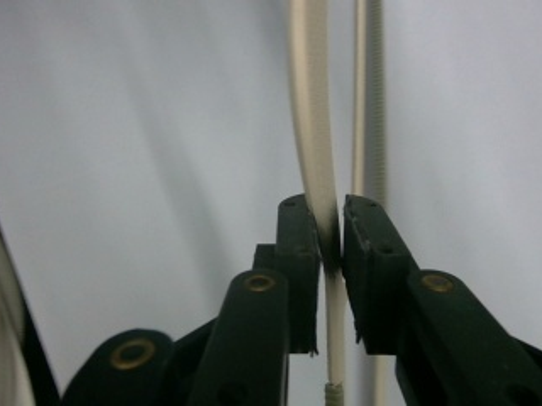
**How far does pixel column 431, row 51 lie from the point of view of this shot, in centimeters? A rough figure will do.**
20

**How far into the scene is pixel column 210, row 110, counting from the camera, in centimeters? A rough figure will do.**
20

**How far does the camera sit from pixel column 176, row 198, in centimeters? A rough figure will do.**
19

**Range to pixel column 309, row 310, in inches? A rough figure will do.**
3

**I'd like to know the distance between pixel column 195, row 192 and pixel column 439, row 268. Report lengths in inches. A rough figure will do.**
5

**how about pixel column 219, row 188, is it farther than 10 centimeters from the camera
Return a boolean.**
true

